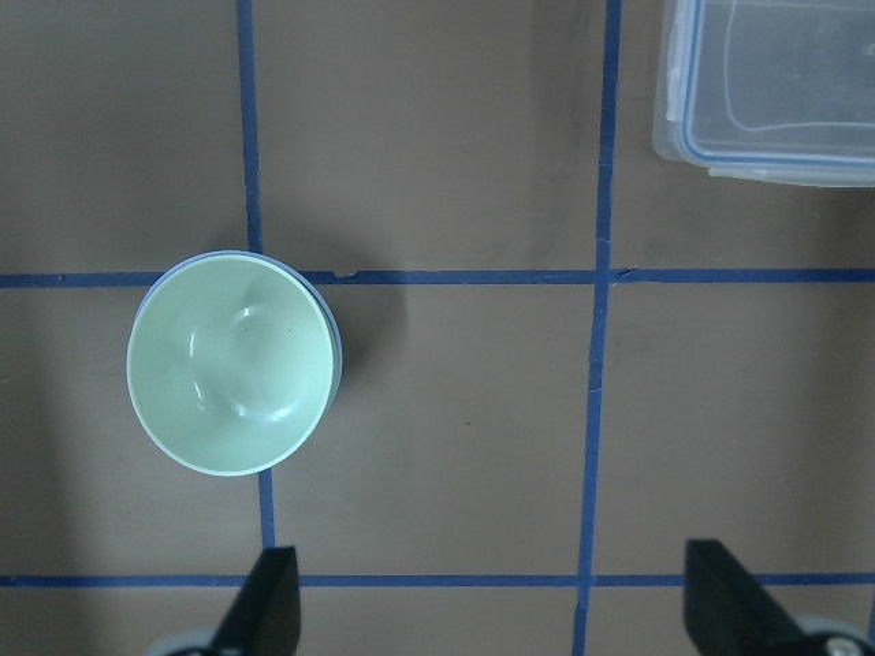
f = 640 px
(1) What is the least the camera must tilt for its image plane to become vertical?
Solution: approx. 79 degrees
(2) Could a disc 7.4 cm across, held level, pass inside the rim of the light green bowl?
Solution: yes
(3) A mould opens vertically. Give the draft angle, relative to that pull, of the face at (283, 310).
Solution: approx. 78 degrees
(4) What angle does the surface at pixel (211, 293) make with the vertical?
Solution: approx. 36 degrees
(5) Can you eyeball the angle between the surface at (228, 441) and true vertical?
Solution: approx. 19 degrees
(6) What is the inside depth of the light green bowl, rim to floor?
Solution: approx. 5.7 cm
